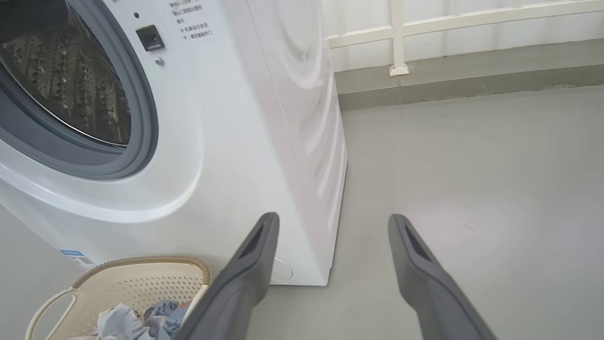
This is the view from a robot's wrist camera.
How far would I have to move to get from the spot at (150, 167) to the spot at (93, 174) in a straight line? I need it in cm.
11.2 cm or so.
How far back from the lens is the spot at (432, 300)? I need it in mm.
Looks like 66 mm.
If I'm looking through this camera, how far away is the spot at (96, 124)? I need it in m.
Roughly 0.617 m from the viewpoint.
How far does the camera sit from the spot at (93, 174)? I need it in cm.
About 44.1 cm.
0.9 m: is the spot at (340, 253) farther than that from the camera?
No.
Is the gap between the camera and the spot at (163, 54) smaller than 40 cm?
Yes.
